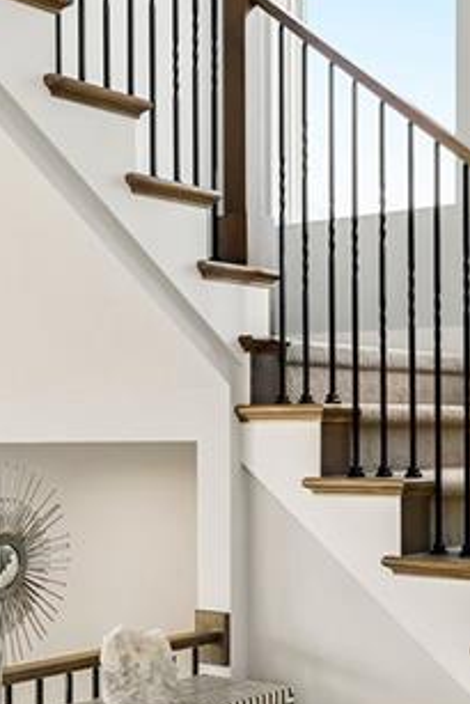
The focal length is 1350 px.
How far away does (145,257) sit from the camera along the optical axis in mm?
3428

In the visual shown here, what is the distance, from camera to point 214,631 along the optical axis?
3.70 m

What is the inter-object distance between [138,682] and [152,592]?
199cm

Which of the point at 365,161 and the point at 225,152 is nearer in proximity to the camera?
the point at 225,152

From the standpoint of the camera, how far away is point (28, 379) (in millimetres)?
4222

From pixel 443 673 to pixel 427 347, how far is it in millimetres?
1938

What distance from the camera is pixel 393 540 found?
3.33 m

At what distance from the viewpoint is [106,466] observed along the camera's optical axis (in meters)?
5.13

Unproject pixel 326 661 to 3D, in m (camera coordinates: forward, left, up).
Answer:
(3.53, -0.24, -0.82)

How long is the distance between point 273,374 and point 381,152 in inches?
27.0

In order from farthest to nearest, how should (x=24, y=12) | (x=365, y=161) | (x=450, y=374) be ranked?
1. (x=365, y=161)
2. (x=450, y=374)
3. (x=24, y=12)

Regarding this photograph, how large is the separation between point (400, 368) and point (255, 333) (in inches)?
22.5

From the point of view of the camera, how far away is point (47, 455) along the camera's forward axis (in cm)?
497

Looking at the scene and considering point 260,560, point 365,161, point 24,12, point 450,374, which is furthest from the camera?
point 365,161

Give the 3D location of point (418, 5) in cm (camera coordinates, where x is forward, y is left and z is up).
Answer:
(532, -72, 136)

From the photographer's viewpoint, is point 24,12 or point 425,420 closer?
point 24,12

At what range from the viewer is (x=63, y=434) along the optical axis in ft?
13.9

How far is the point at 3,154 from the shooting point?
10.3 ft

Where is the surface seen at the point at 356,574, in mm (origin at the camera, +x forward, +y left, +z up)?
(3421, -311, -569)

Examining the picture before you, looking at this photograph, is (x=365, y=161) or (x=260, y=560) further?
(x=365, y=161)

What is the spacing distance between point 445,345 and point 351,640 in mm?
1770

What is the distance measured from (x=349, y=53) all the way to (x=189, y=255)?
91.7 inches

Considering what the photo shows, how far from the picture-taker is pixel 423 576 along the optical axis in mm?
3242
